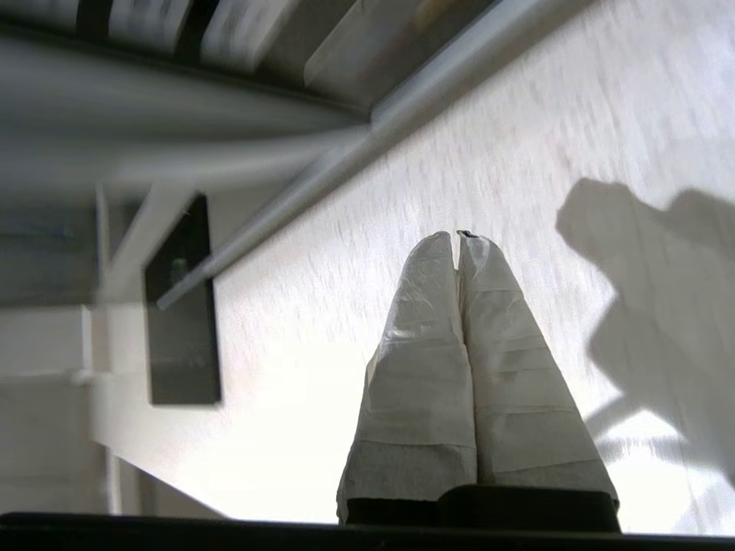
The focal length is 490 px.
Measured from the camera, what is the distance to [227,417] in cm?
43.7

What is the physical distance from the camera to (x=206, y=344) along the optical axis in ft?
1.483

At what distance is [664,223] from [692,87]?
0.033 metres

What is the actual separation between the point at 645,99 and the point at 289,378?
258 millimetres

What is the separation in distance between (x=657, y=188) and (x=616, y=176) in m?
0.012

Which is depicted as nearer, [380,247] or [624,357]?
[624,357]

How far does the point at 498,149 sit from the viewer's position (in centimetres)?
16.2

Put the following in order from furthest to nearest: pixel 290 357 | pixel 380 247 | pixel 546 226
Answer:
pixel 290 357 → pixel 380 247 → pixel 546 226

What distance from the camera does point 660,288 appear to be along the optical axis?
12.0 cm

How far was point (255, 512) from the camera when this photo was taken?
384mm

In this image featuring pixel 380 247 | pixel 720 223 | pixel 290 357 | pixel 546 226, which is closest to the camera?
pixel 720 223

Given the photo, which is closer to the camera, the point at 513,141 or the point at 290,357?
the point at 513,141

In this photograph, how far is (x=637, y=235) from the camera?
12.4 cm

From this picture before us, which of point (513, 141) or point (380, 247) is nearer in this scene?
point (513, 141)

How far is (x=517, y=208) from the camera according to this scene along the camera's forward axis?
15.7cm

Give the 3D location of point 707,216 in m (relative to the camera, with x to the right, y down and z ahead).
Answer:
(0.080, -0.014, 0.109)

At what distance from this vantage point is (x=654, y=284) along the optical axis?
121 mm

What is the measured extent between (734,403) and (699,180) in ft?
0.176

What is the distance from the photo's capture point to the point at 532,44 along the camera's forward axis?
0.149 metres

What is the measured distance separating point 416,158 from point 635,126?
9.4 cm

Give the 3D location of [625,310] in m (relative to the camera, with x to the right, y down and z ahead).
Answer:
(0.071, 0.010, 0.129)

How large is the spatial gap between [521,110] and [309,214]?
0.153 meters

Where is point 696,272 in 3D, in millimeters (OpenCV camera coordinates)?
(80, -1, 113)
